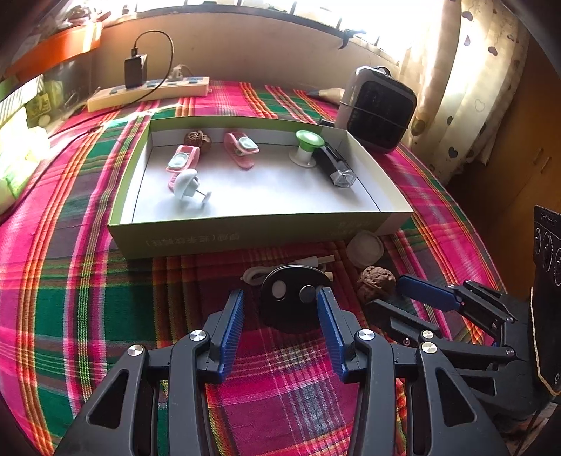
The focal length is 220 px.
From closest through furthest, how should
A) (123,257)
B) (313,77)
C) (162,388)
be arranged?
1. (162,388)
2. (123,257)
3. (313,77)

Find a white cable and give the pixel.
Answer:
(309, 261)

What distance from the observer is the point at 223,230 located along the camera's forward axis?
12.4 cm

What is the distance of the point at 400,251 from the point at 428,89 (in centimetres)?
46.1

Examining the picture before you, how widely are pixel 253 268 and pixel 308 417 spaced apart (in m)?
0.098

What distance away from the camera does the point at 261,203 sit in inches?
7.09

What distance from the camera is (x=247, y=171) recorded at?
20.1 centimetres

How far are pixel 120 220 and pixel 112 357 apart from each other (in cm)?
8.5

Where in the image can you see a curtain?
(466, 70)

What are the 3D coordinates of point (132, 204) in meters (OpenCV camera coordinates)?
(-0.113, -0.026, 0.136)

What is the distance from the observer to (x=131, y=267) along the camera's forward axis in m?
0.119

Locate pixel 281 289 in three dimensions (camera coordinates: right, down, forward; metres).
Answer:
(0.000, 0.028, 0.119)

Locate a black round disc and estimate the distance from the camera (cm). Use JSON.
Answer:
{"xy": [293, 296], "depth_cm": 11.9}

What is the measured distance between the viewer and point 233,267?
0.461 feet

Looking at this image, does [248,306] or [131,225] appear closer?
[131,225]

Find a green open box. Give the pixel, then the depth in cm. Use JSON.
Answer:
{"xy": [196, 239], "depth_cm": 12.3}

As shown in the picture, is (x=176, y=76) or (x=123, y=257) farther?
(x=176, y=76)

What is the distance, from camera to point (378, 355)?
0.064 metres

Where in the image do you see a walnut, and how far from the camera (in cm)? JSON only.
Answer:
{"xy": [376, 282], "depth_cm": 13.1}

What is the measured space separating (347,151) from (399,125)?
0.120 metres

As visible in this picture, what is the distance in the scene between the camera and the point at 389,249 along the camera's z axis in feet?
0.618

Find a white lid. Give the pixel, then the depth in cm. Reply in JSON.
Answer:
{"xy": [365, 247], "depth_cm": 15.9}

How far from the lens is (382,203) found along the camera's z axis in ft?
0.699
